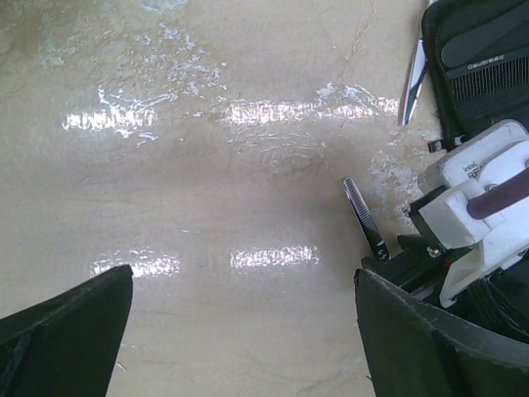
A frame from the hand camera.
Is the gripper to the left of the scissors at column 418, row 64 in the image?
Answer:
Yes
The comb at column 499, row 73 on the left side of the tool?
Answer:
No
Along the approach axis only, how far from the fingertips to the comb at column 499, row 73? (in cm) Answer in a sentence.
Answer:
For the fingertips to be even with the comb at column 499, row 73, the arm must advance 18.9cm.
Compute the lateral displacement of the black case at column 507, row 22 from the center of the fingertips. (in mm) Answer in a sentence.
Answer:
The arm's lateral step to align the jaws with the black case at column 507, row 22 is 190mm to the right.
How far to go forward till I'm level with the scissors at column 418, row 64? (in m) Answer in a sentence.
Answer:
Projected onto the approach axis, the distance from the fingertips to the scissors at column 418, row 64 comes to 0.195m.
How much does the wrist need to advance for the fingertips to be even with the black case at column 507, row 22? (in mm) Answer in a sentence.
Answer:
In the gripper's forward direction, the gap from the tips to the black case at column 507, row 22 measures 207mm.
